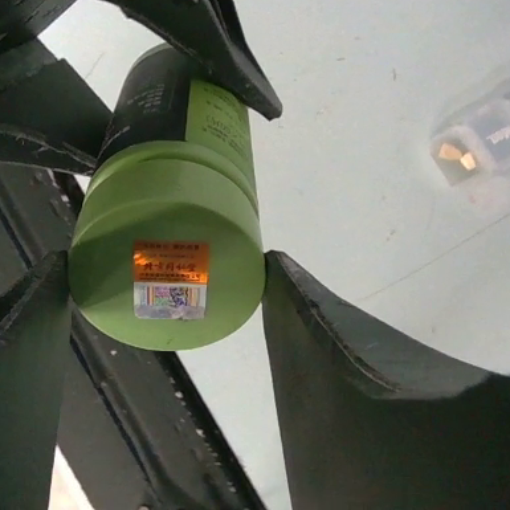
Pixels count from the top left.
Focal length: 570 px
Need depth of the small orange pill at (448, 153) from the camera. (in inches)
15.1
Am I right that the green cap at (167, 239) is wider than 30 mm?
yep
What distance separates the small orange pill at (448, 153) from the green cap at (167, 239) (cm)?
31.7
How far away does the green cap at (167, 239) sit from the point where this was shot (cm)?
13.0
